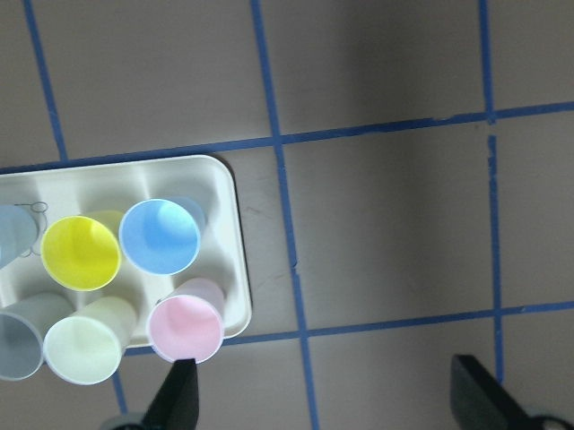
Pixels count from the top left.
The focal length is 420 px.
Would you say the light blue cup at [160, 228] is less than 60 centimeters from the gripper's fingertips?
yes

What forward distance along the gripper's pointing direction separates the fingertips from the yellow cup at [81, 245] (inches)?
around 10.9 inches

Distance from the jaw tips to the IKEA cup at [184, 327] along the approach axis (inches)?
around 10.4 inches

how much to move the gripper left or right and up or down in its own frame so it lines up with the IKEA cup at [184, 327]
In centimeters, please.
left by 12.4 centimeters, down by 8.9 centimeters

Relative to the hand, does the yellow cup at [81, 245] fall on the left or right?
left

